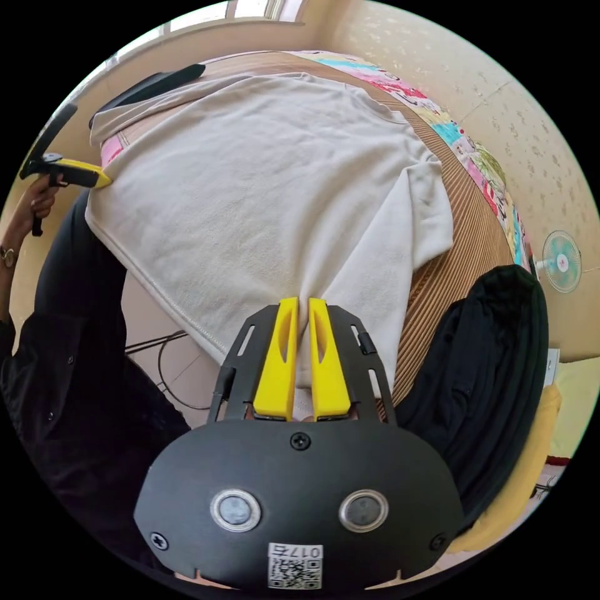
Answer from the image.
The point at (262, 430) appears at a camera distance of 4.6 centimeters.
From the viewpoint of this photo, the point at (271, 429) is 4.7 centimeters away.
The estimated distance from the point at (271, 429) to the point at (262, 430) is 0.3 centimeters.
